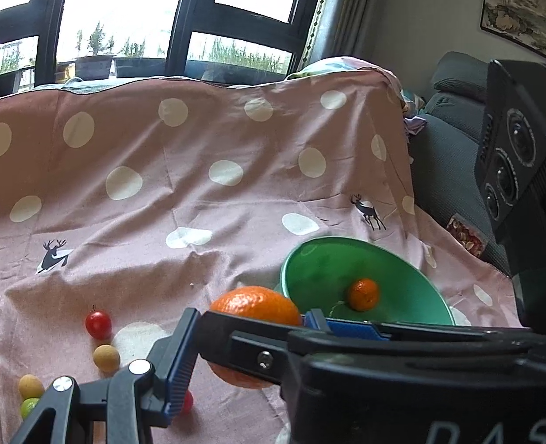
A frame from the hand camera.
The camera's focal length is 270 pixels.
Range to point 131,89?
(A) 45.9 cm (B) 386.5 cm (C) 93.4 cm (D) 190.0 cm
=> A
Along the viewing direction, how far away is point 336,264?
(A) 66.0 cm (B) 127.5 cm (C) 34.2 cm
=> C
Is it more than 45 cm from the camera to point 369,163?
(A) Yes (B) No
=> A
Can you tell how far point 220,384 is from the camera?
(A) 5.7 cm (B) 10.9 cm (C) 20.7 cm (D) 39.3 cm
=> C
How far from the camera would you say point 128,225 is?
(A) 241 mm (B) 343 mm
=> B
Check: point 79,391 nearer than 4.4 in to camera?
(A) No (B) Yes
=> B
